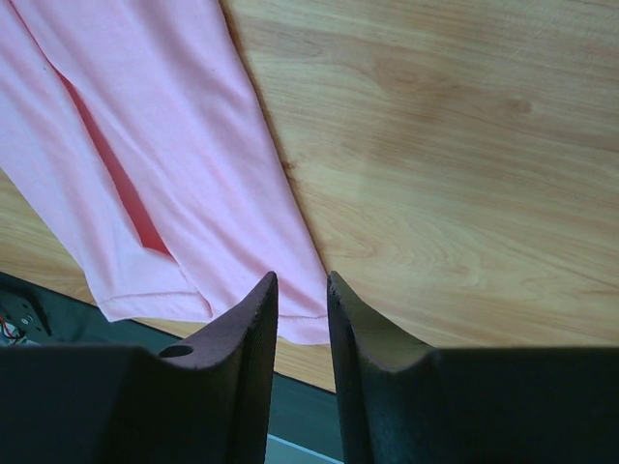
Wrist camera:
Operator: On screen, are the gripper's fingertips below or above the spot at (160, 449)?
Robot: above
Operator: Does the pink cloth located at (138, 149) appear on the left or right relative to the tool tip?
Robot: left
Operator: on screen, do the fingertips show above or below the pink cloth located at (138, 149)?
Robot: below
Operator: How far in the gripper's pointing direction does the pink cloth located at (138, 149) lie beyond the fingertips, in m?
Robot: 0.096
